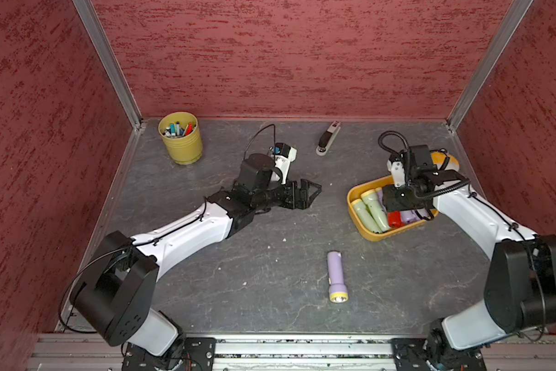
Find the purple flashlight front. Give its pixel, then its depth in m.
(337, 292), 0.815 m
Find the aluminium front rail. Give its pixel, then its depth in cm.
(52, 356), 76.6 cm
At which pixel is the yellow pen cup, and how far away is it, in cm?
(181, 130), 106.7 cm
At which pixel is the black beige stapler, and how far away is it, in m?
(325, 142), 1.120 m
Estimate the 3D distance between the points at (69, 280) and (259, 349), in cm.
54.3
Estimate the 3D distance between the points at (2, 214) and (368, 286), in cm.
83.9
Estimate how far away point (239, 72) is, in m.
1.096
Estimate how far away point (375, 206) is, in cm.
95.5
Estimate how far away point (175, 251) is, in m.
0.500
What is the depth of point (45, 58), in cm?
78.9
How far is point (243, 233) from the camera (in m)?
0.947
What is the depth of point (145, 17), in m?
0.959
